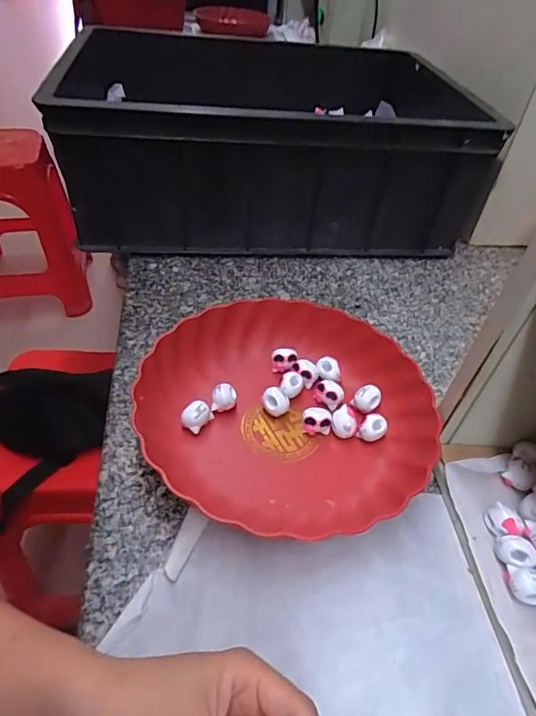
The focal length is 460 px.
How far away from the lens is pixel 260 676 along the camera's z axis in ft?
0.677

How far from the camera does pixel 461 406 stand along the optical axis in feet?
1.146

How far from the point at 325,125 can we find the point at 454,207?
0.760 feet

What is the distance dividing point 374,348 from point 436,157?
272mm

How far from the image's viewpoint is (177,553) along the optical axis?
31.7 cm

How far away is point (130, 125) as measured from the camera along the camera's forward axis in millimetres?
480

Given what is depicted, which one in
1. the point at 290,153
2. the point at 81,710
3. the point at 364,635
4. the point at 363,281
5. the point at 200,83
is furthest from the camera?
the point at 200,83

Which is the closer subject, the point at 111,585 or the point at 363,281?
the point at 111,585

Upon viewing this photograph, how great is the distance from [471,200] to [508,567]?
19.78 inches

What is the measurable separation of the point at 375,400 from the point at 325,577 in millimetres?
167

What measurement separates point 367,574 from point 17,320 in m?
1.738

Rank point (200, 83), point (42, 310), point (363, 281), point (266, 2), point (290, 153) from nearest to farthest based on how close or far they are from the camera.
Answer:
point (290, 153), point (363, 281), point (200, 83), point (42, 310), point (266, 2)

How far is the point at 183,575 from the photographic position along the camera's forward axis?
30.5 centimetres

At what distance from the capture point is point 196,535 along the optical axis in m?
0.327

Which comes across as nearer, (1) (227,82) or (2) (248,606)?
(2) (248,606)

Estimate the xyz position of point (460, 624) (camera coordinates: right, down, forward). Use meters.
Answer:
(0.129, 0.179, 0.298)

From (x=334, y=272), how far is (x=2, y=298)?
1479mm

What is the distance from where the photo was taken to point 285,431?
15.84 inches

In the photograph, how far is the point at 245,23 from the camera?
5.567ft

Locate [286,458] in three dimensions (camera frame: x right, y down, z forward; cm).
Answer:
(1.6, 8.5, 38.1)

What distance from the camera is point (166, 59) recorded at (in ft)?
2.493

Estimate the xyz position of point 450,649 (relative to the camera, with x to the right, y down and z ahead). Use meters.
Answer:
(0.118, 0.188, 0.286)

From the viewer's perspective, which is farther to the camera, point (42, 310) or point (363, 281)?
point (42, 310)
